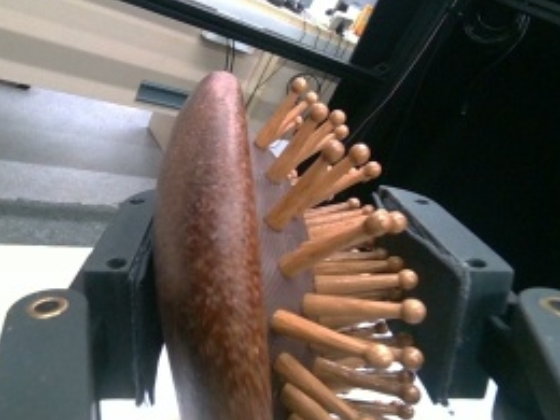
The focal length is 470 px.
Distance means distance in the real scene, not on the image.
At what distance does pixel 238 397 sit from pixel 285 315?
0.079 feet

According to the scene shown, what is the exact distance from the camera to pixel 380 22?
1247 millimetres

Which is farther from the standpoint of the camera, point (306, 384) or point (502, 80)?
point (502, 80)

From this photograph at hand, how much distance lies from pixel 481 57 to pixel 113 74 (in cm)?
102.5

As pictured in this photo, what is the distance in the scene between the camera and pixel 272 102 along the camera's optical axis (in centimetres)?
157.5

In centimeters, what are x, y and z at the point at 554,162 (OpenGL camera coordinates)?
(66.3, 11.7, -121.5)

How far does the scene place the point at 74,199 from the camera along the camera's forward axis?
1357 mm

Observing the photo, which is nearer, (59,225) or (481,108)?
(59,225)

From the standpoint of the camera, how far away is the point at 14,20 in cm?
103.2

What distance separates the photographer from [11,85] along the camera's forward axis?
172.1 centimetres

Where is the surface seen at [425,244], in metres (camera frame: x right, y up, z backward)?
(0.027, -0.006, -0.093)

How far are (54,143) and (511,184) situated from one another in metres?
1.420

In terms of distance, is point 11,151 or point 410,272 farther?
point 11,151

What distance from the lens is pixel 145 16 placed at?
3.858 ft

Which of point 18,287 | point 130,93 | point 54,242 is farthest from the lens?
point 130,93

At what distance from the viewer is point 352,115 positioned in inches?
54.06

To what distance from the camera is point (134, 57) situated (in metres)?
1.240

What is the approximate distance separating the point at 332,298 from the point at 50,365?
0.178ft

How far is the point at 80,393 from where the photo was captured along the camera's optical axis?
0.055 m

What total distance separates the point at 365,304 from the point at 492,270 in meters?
0.023

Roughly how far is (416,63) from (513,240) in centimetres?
52.6

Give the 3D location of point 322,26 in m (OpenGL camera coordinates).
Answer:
(0.129, 0.583, -1.489)

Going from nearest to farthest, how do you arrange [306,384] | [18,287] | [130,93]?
[306,384], [18,287], [130,93]
